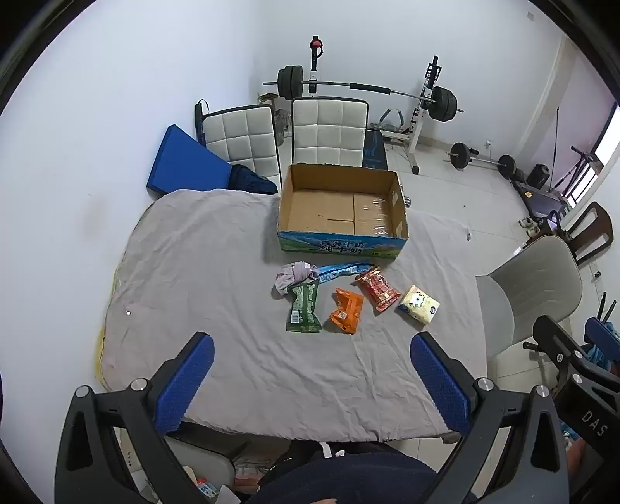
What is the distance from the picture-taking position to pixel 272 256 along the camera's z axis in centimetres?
63.8

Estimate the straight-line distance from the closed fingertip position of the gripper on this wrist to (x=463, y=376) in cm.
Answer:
8.4

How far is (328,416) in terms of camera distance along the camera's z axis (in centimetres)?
44.3

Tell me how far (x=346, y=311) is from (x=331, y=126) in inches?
38.40

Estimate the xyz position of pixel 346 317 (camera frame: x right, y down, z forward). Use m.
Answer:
(0.078, 0.122, 0.527)

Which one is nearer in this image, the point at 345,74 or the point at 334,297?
the point at 334,297

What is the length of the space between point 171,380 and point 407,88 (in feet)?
7.89

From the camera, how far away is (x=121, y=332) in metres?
0.50

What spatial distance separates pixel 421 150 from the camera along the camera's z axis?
2.10 m

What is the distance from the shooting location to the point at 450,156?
6.594ft

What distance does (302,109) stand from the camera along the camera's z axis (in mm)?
994

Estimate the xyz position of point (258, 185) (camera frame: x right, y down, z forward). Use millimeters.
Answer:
(-265, -389, 1128)

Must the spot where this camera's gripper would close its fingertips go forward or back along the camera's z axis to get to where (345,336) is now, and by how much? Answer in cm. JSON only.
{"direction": "forward", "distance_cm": 40.4}

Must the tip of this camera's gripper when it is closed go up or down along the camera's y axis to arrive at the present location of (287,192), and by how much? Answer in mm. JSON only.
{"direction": "up", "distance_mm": 240}

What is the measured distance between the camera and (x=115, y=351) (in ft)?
1.54

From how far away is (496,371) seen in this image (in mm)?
1080

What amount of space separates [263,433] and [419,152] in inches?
100.00

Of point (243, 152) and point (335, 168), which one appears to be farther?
point (243, 152)

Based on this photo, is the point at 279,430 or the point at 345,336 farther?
the point at 345,336

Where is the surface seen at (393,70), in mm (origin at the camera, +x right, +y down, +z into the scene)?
(704, -1659, 1467)

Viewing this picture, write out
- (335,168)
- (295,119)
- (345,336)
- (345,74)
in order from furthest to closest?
(345,74)
(295,119)
(335,168)
(345,336)

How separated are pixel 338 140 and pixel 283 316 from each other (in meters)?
0.99

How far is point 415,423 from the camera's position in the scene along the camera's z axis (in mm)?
425

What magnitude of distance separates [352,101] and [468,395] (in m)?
1.24

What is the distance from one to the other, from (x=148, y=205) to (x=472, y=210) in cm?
226.5

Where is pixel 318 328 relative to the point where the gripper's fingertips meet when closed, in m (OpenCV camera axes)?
(0.016, 0.115, 0.406)

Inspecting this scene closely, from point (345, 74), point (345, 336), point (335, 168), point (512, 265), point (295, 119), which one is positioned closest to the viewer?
point (345, 336)
